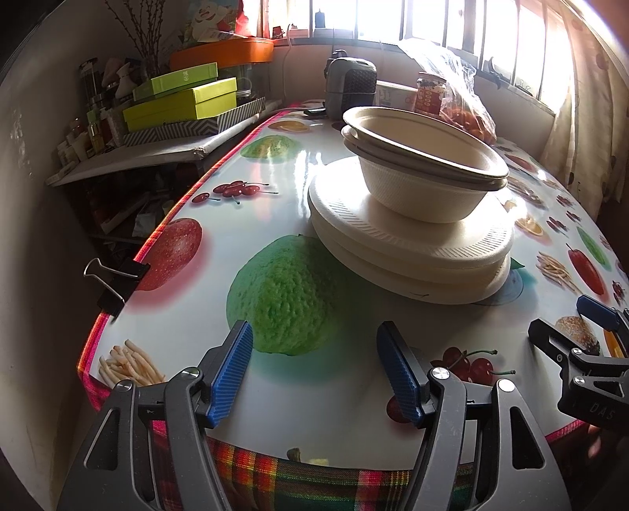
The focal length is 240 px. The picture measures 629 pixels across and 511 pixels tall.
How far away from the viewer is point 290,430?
92mm

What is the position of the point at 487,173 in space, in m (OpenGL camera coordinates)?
(0.099, 0.051, -0.104)

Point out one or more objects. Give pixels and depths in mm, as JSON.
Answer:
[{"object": "black binder clip", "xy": [114, 283], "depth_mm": 143}, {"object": "table", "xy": [299, 385], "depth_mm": 107}, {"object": "grey appliance", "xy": [349, 86], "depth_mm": 355}]

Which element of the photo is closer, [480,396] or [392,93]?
[480,396]

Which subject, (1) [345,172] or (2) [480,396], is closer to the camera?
(2) [480,396]

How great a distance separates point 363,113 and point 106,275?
9.93 inches

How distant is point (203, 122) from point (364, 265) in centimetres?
42.7

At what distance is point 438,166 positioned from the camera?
107mm

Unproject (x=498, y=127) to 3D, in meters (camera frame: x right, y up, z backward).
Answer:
(0.631, 0.464, -0.542)

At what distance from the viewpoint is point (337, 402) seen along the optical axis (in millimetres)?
101

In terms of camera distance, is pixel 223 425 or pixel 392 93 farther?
pixel 392 93

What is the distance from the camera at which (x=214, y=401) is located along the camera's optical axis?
66mm

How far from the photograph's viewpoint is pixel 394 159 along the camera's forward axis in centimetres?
11.8

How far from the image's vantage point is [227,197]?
215 mm

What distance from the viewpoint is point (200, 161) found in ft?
1.22

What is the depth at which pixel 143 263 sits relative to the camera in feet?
0.53

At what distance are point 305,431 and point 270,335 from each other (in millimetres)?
55

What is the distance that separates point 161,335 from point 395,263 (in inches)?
5.68
